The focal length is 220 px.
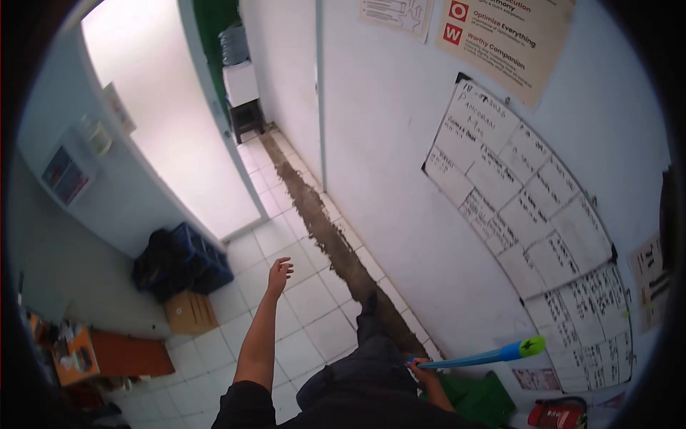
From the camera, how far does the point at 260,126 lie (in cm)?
226.2

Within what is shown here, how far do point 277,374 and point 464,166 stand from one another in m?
1.581

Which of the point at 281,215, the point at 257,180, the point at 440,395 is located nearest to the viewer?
the point at 440,395

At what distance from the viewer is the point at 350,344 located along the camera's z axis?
1343 millimetres

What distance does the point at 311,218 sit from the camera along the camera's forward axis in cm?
182.6

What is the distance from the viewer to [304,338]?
136.3 cm

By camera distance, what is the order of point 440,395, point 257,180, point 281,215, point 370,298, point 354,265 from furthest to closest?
1. point 257,180
2. point 281,215
3. point 354,265
4. point 370,298
5. point 440,395

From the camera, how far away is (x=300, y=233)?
1.757 meters

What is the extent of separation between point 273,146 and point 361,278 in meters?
1.666

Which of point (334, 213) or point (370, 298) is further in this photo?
point (334, 213)

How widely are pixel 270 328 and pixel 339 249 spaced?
122.3 centimetres

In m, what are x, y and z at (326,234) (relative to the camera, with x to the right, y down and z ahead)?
(-0.122, 0.114, 1.760)

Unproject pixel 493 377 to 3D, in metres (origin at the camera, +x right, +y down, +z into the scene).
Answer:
(0.827, 0.861, 0.734)

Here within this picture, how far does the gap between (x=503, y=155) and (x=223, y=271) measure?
1669 mm

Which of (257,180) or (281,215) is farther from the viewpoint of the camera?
(257,180)

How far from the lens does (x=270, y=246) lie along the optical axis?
1712mm

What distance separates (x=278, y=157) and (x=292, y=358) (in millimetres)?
1864

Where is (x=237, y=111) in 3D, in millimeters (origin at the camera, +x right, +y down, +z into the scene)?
(-1155, -1198, 2016)

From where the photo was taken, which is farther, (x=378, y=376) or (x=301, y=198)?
(x=301, y=198)

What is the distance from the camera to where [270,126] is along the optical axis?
2.386 metres

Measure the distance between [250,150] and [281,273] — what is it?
1.984 metres

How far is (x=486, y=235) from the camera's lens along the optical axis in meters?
0.586

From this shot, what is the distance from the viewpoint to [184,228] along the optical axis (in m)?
1.039
